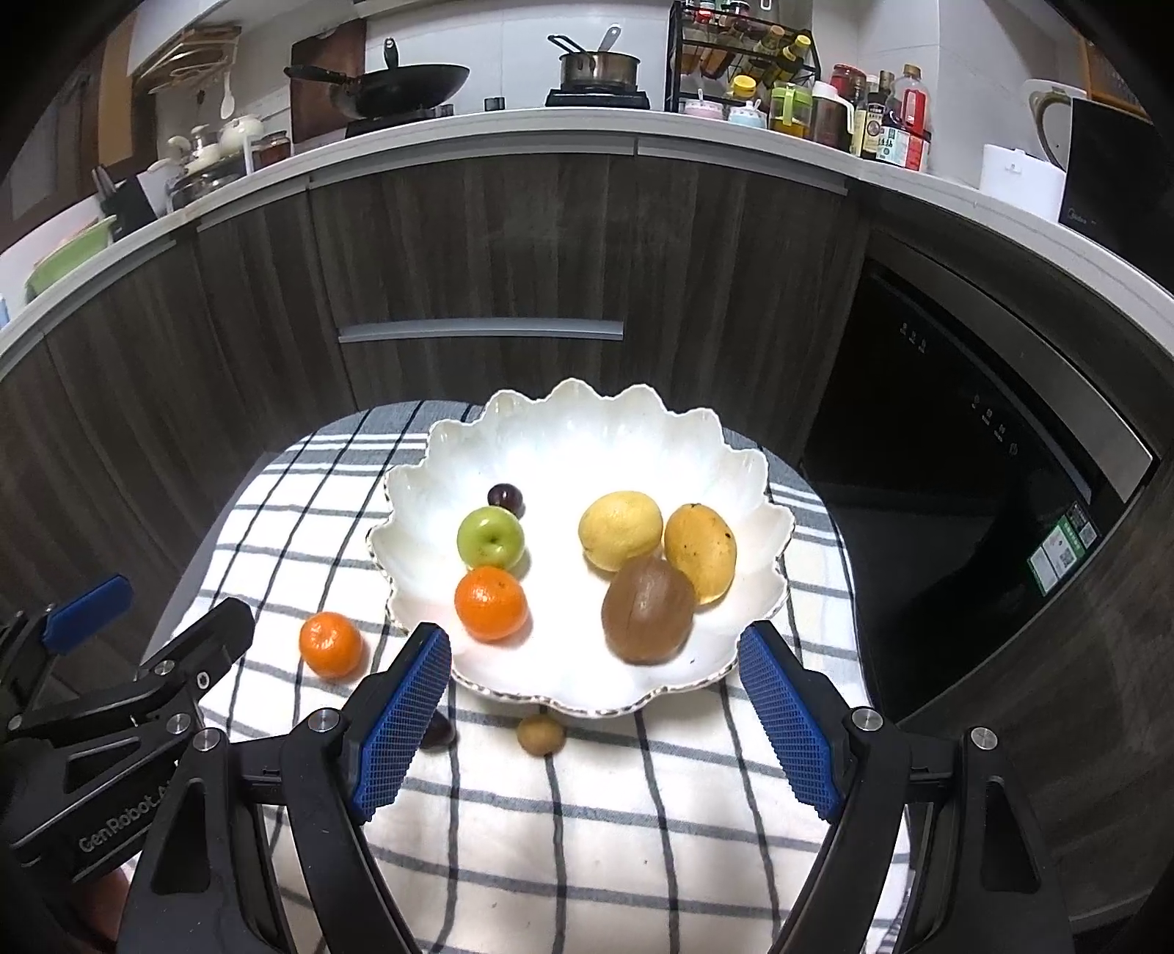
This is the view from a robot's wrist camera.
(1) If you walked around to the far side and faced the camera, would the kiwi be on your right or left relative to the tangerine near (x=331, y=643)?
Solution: left
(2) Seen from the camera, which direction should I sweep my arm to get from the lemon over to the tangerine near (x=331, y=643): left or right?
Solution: left
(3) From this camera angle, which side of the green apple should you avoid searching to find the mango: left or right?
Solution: left
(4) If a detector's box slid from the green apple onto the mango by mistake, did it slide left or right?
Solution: right
